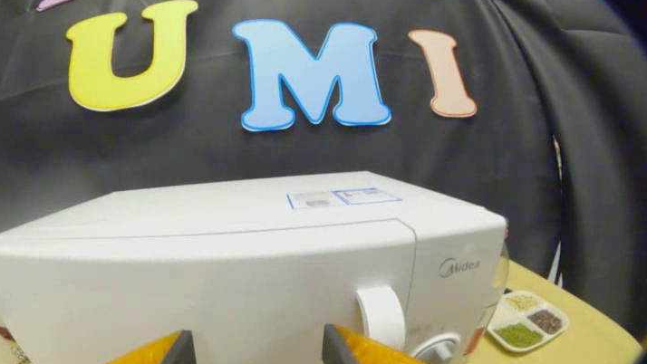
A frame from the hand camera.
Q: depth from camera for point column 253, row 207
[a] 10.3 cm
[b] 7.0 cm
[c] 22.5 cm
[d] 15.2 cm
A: c
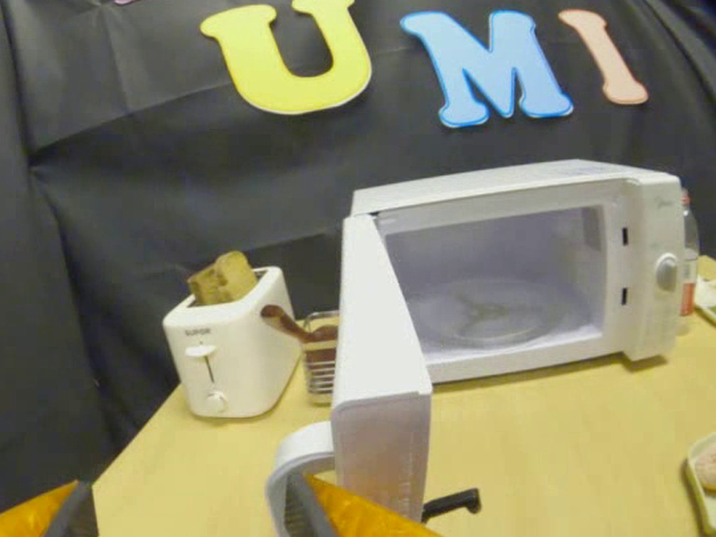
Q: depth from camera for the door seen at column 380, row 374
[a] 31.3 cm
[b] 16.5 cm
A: b
